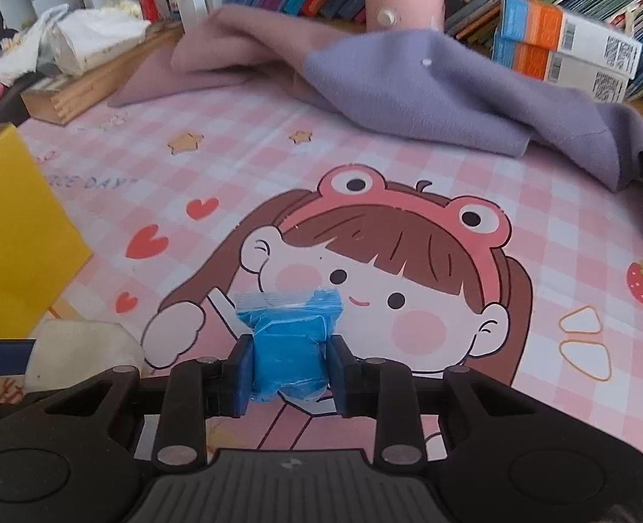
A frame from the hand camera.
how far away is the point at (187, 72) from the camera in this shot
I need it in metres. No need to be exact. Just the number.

0.38

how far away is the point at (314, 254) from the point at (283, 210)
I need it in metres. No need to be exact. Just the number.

0.05

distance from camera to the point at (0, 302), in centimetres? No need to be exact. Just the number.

18

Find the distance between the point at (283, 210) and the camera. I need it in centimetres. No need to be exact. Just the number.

26

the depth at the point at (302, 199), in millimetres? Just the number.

269

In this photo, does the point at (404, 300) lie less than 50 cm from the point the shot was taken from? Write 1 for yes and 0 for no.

1

